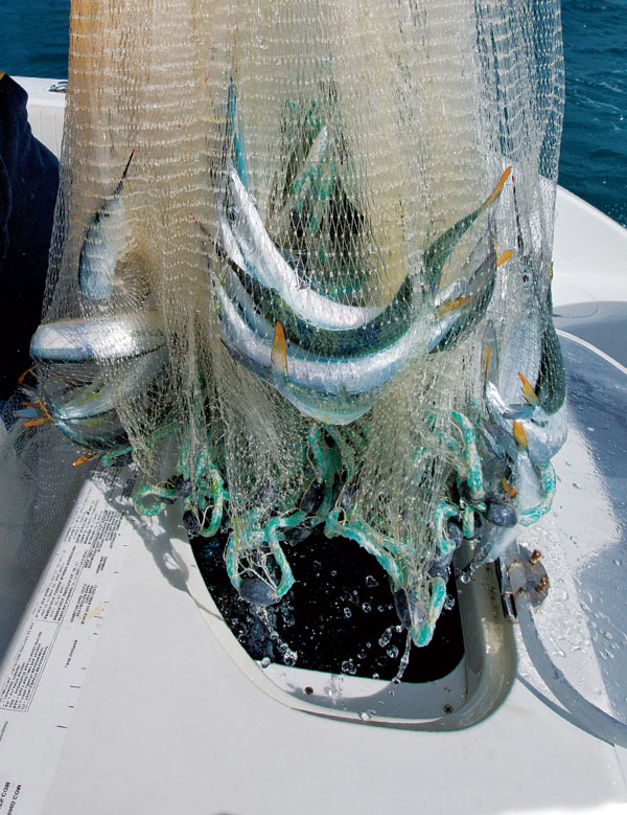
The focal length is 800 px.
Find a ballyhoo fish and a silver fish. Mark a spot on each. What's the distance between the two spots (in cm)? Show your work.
Ballyhoo fish: at (305, 296), depth ≈ 73.4 cm
Silver fish: at (321, 365), depth ≈ 72.1 cm
Offset in the image plane ≈ 6.5 cm
Depth offset = 73.4 - 72.1 = 1.3 cm
Distance = √(offset in the image plane² + depth offset²) = √(6.5² + 1.3²) = 6.6 cm
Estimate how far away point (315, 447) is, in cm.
87.7
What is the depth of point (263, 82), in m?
0.72
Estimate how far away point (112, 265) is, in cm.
85.1
